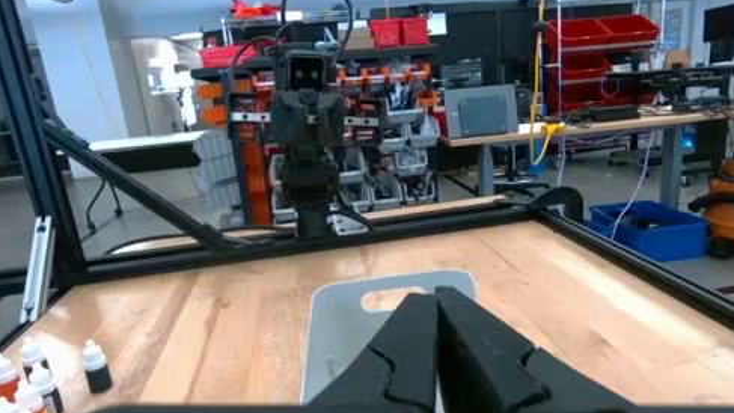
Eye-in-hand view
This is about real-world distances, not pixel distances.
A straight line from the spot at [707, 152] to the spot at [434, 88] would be 261.0 cm long.
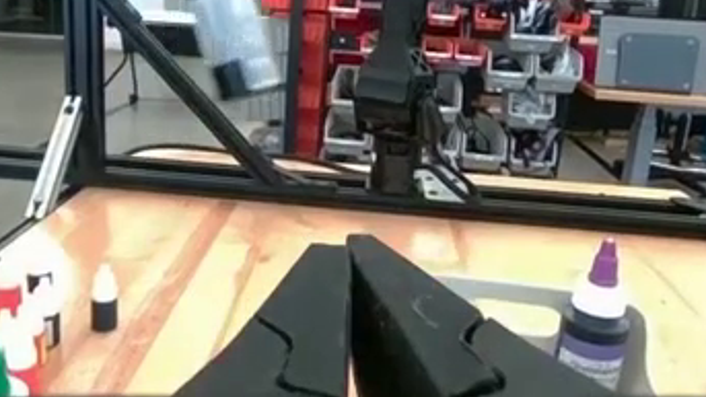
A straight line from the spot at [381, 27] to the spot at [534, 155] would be 171.1 cm long.
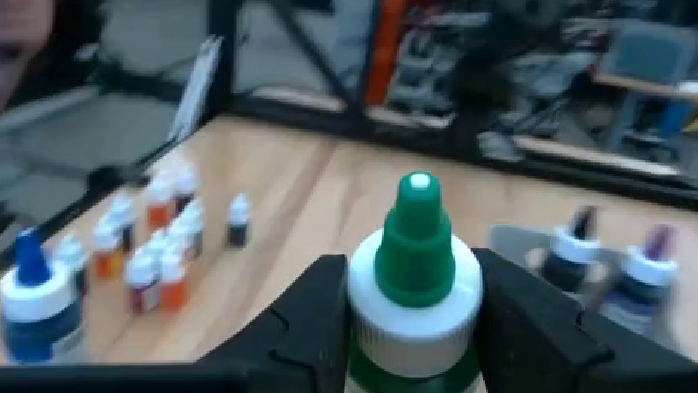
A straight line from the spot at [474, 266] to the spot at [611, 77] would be 223.1 cm long.
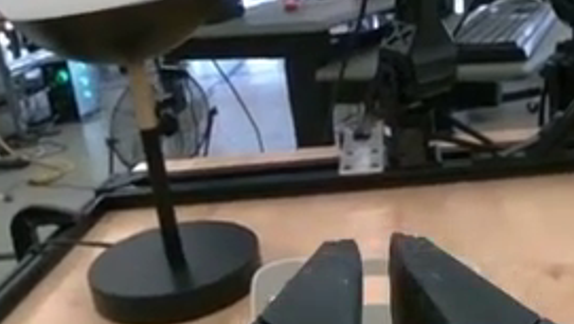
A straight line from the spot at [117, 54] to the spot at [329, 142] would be 71.0 cm long.
